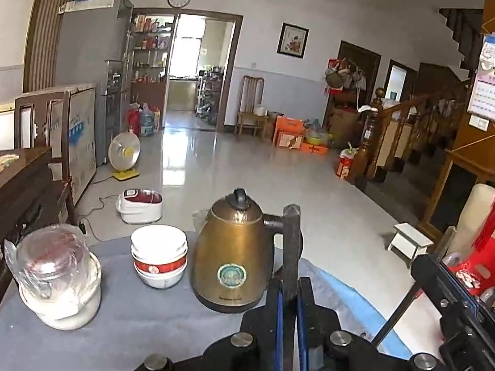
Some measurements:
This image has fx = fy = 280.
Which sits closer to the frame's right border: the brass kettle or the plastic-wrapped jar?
the brass kettle
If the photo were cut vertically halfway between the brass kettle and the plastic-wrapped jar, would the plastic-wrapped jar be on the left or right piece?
left
